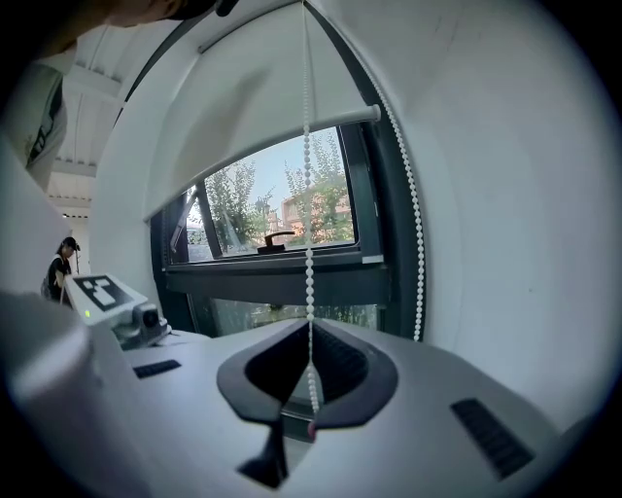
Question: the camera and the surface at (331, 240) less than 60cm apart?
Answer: Yes.

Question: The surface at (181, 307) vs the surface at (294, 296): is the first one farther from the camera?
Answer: Yes.

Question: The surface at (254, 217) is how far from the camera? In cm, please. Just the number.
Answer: 54.8

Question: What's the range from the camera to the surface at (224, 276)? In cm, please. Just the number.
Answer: 31.8

